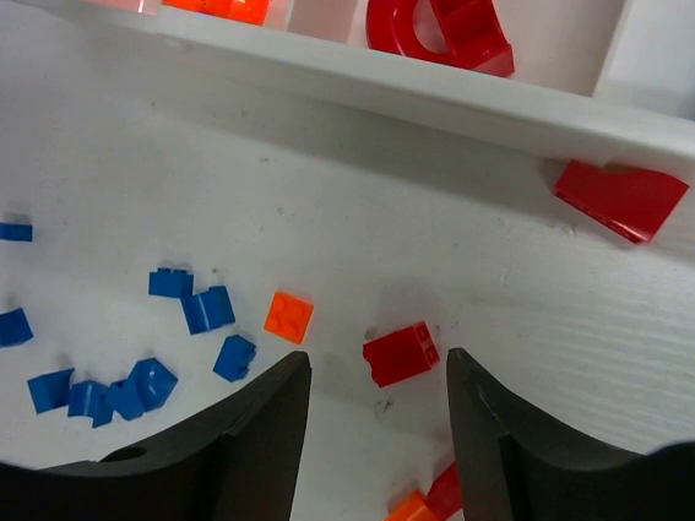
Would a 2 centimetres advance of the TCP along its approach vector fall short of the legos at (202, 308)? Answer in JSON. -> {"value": true}
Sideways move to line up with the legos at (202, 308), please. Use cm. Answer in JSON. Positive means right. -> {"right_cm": -7.1}
